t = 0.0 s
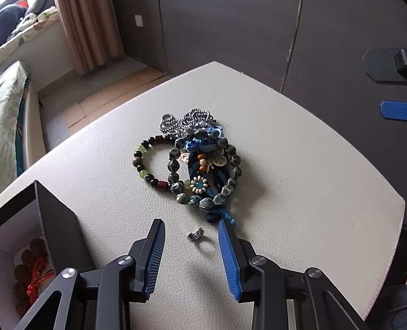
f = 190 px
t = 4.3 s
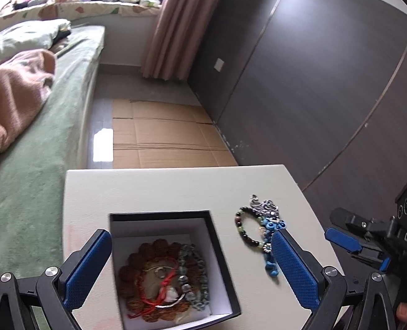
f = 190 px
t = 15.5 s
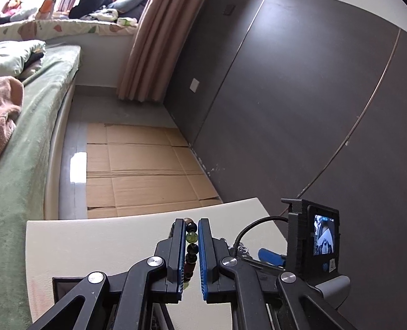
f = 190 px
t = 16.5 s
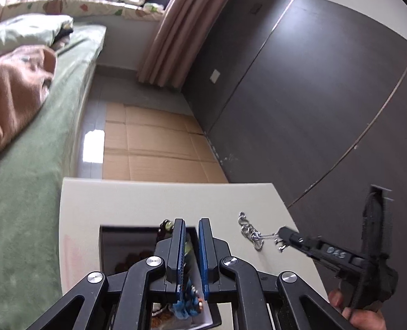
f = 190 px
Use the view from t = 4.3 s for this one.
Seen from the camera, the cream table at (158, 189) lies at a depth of 26.0 centimetres.
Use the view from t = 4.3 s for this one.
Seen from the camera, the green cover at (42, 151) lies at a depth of 21.7 centimetres.
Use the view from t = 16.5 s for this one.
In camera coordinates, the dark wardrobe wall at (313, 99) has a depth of 67.8 centimetres.
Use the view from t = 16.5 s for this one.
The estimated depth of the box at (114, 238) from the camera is 16.2 centimetres.
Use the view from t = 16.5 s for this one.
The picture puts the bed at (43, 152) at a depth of 22.1 centimetres.
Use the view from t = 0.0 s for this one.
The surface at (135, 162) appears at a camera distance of 16.6 centimetres.
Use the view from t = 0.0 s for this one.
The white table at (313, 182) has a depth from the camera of 15.9 centimetres.
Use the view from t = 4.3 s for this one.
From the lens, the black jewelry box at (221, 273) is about 16.2 centimetres away.
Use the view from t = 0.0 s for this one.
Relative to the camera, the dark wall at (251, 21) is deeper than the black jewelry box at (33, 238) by 37.5 centimetres.
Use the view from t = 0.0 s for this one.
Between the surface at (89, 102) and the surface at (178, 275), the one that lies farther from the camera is the surface at (89, 102).
